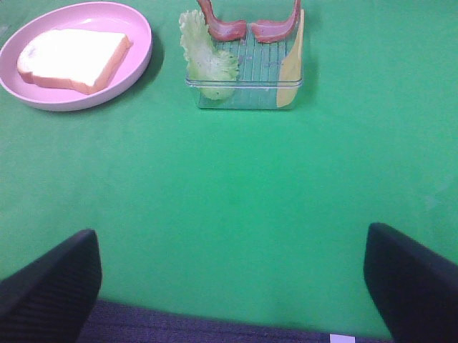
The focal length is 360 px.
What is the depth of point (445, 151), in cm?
36.8
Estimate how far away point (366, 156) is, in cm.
37.3
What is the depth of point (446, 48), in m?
0.448
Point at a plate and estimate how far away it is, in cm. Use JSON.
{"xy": [110, 17], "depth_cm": 53.6}
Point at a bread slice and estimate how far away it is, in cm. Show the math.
Pixel: (70, 58)
Edges: (19, 55), (119, 64)
Apparent span = sqrt((119 - 19)^2 + (64 - 55)^2) = 100 px
Actual span: about 13.1 cm
Depth = focal length * actual span / apparent span = 360 * 13.1 / 100 = 47.2 cm
